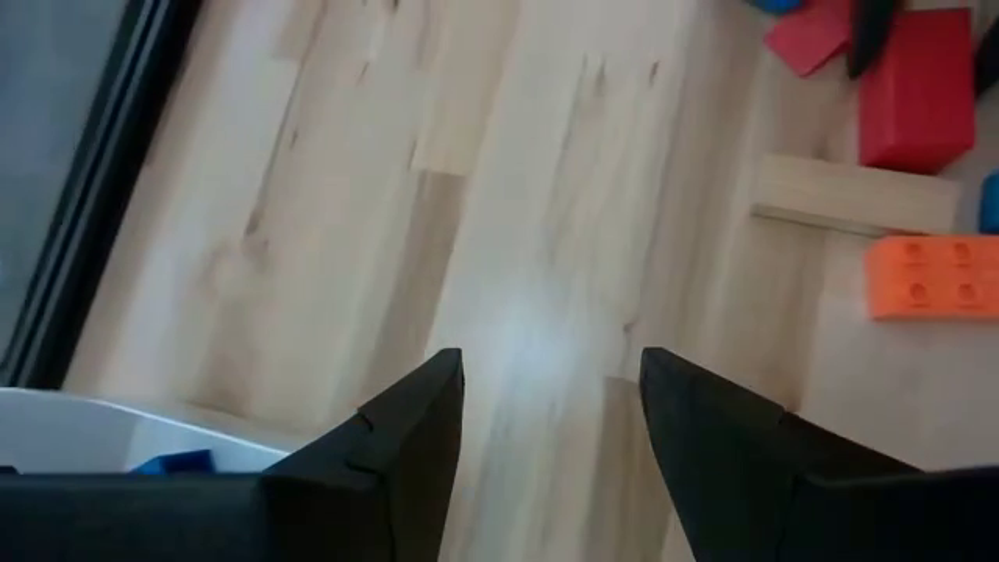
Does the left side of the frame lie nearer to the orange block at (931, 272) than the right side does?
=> No.
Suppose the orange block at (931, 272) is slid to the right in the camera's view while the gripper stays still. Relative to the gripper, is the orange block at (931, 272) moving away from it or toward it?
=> Away from it.
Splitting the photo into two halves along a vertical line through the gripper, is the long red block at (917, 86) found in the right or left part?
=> Right.
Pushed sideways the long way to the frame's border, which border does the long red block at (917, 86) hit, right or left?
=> Left.
